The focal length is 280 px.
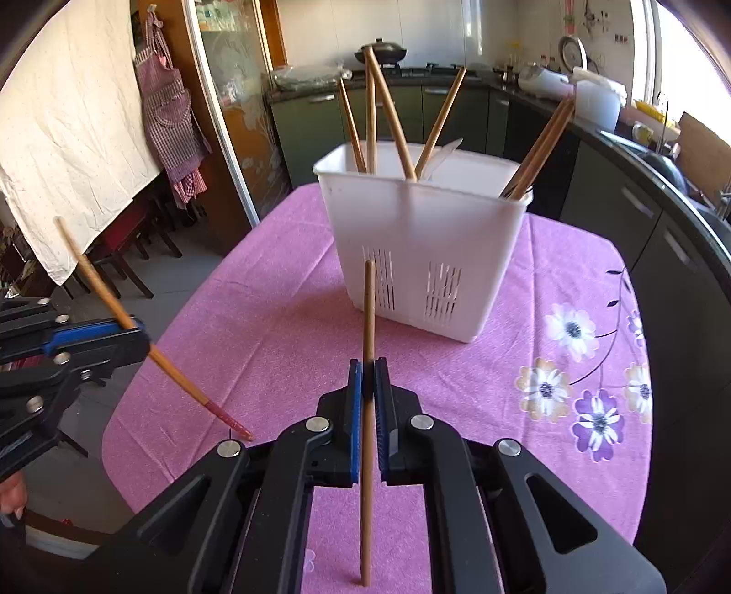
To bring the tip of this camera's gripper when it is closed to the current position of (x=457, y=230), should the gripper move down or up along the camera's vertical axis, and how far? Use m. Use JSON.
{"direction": "up", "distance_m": 0.080}

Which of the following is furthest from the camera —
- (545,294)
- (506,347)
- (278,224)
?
(278,224)

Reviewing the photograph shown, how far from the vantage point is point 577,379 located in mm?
209

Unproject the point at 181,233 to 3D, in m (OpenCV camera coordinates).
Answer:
(-1.472, -0.554, 1.894)

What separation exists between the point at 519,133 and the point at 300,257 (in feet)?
4.091

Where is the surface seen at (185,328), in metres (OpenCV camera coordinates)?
(-0.227, 0.035, 0.308)

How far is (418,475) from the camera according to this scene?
6.6 cm

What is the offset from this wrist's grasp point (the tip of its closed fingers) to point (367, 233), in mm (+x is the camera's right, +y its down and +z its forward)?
(2, -86, 72)

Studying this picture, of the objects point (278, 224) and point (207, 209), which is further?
point (207, 209)

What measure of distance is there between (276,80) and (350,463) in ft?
6.213

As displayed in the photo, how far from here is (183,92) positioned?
29.07 inches

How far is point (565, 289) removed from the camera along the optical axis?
279 mm

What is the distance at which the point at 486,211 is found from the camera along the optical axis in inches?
5.60

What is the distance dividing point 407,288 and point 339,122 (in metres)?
1.581

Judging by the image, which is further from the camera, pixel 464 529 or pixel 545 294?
pixel 545 294

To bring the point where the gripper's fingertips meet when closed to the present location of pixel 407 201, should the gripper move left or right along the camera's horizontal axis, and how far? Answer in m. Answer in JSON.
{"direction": "right", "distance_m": 0.026}

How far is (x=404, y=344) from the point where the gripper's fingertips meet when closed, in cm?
14.0

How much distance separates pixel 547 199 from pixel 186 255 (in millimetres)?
2135

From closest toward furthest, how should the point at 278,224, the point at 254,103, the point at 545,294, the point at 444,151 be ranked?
the point at 444,151
the point at 545,294
the point at 278,224
the point at 254,103

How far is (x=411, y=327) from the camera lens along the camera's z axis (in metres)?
0.275

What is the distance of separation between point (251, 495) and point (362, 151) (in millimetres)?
232

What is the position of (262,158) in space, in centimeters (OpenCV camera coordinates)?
(-56.2, -79.3, 135.0)

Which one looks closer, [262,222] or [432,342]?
[432,342]

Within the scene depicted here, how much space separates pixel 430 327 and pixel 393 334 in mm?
37

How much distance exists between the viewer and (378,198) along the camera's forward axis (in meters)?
0.171

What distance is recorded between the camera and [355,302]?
0.286 meters

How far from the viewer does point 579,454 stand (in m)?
0.164
